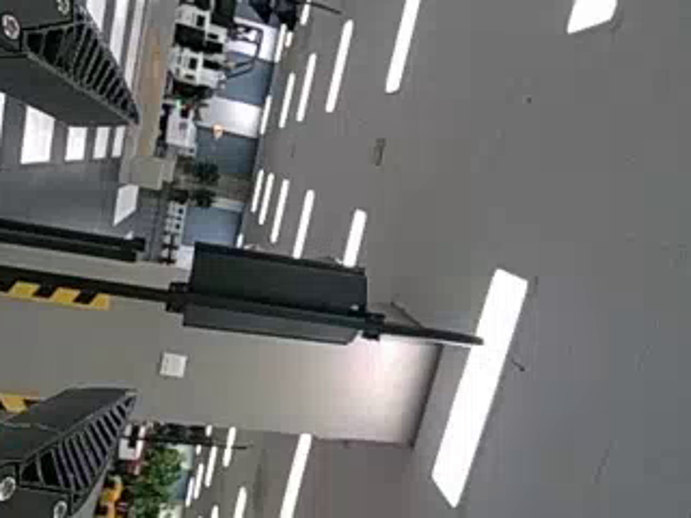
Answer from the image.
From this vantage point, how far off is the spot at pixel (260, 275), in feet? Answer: About 5.9 ft.
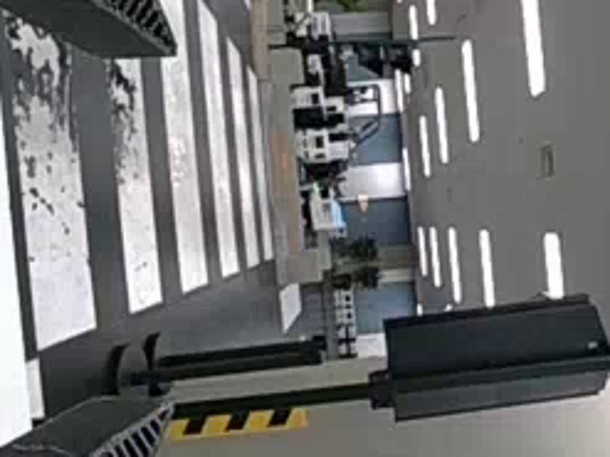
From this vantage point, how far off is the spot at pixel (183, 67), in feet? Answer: About 12.5 ft.
